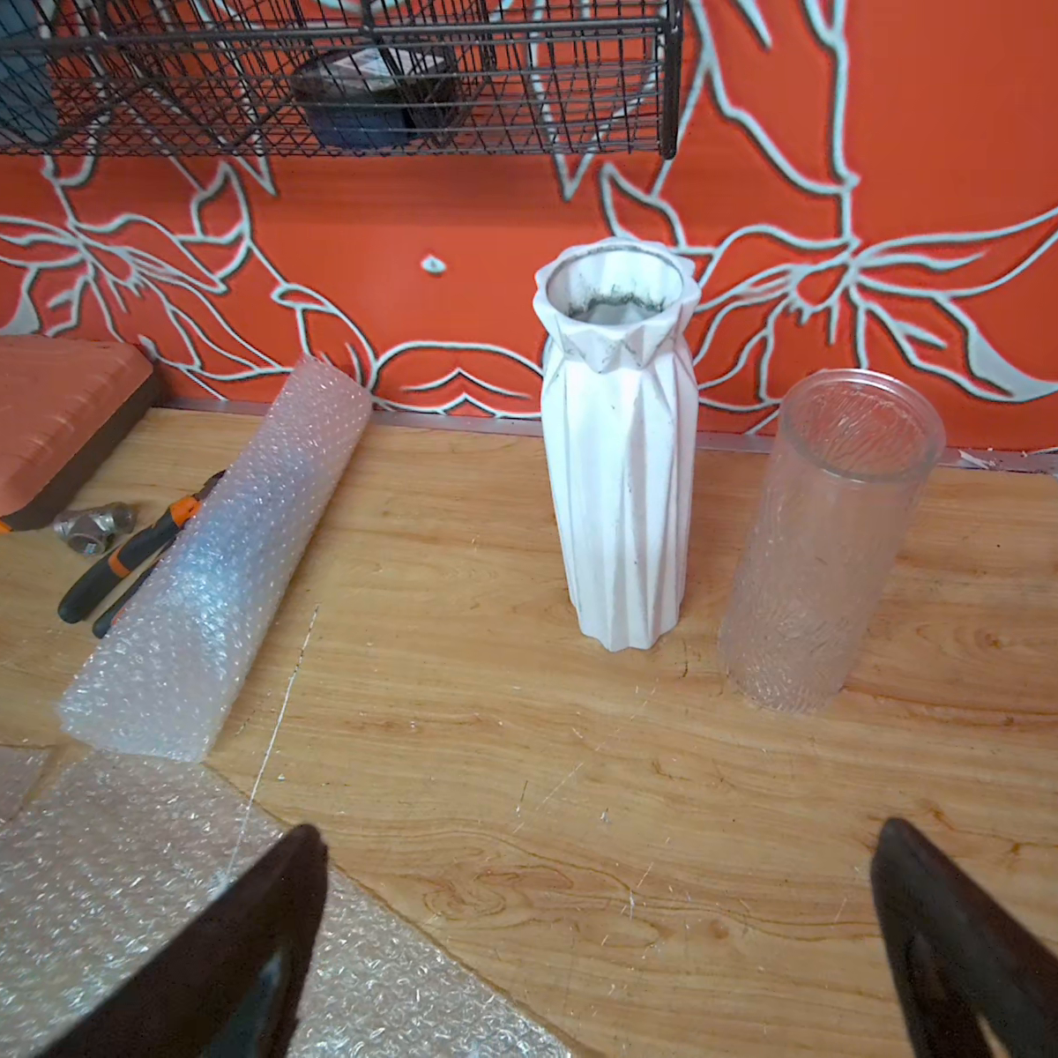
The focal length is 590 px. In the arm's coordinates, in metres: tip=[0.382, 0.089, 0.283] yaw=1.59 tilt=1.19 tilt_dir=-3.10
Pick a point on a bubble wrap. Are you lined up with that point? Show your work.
Bubble wrap: pixel (152, 692)
Spot straight below the gripper: (629, 1011)
Error right in the picture ≈ -0.278 m
Error up in the picture ≈ 0.134 m
Picture right, in the arm's axes = (cos(yaw), sin(yaw)) = (cos(1.59), sin(1.59)) = (-0.019, 1.000)
Picture up, in the arm's axes = (-sin(yaw), cos(yaw)) = (-1.000, -0.019)
Move = error right × picture right + error up × picture up = -0.278 × (-0.019, 1.000) + 0.134 × (-1.000, -0.019) = (-0.129, -0.281) m
Target = tip + move = (0.382, 0.089) + (-0.129, -0.281) = (0.253, -0.192) m
Distance to move = √((-0.129)² + (-0.281)²) = 0.309 m
Lined up (within 0.02 m)? 0.309 ≥ 0.02, so no
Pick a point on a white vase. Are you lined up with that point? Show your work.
White vase: pixel (616, 292)
Spot straight below the gripper: (629, 1011)
Error right in the picture ≈ 0.004 m
Error up in the picture ≈ 0.239 m
Picture right, in the arm's axes = (cos(yaw), sin(yaw)) = (cos(1.59), sin(1.59)) = (-0.019, 1.000)
Picture up, in the arm's axes = (-sin(yaw), cos(yaw)) = (-1.000, -0.019)
Move = error right × picture right + error up × picture up = 0.004 × (-0.019, 1.000) + 0.239 × (-1.000, -0.019) = (-0.239, -0.001) m
Target = tip + move = (0.382, 0.089) + (-0.239, -0.001) = (0.143, 0.088) m
Distance to move = √((-0.239)² + (-0.001)²) = 0.239 m
Lined up (within 0.02 m)? 0.239 ≥ 0.02, so no
